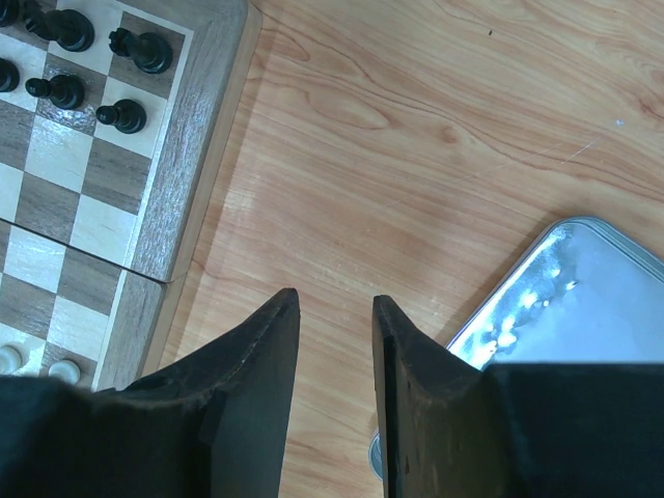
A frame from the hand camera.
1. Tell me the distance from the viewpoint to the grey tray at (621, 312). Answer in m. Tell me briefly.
About 0.230 meters.
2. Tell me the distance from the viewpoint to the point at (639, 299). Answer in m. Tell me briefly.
About 0.227 meters.
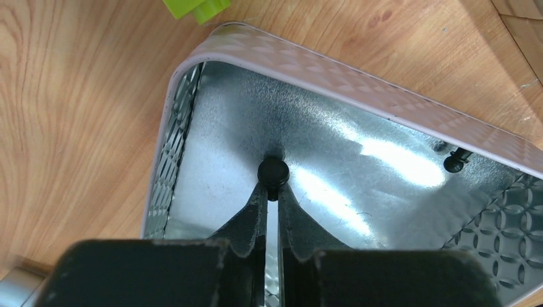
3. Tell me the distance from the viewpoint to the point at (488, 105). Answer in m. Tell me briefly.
About 0.128 meters.
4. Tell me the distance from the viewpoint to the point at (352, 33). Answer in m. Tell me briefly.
About 0.112 meters.
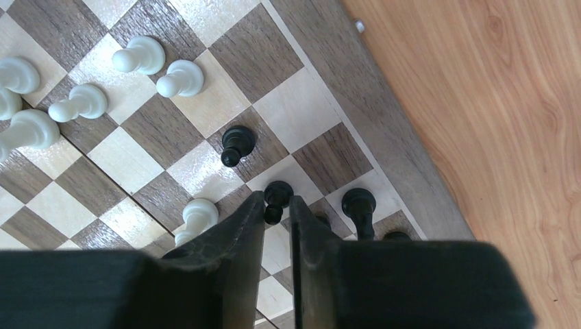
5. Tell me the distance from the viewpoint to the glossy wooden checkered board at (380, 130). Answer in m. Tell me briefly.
About 0.140 meters.
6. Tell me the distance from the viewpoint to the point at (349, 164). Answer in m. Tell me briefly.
About 0.148 meters.
